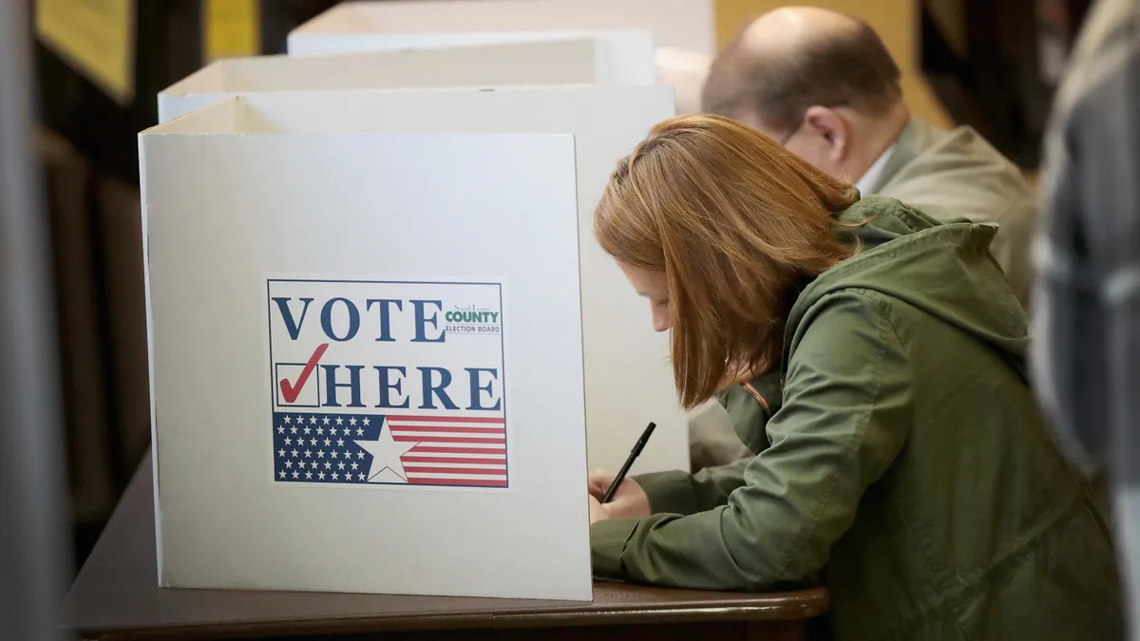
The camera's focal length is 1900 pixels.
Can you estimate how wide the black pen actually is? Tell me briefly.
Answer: 0.01 meters, roughly.
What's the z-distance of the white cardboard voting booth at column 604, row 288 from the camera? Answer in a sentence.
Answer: It's roughly 2.33 meters from the lens.
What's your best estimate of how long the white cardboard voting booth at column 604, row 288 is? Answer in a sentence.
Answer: It's about 0.55 meters long.
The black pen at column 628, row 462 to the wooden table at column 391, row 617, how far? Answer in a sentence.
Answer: I'd say 0.41 meters.
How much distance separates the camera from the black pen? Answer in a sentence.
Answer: That's 2.24 meters.
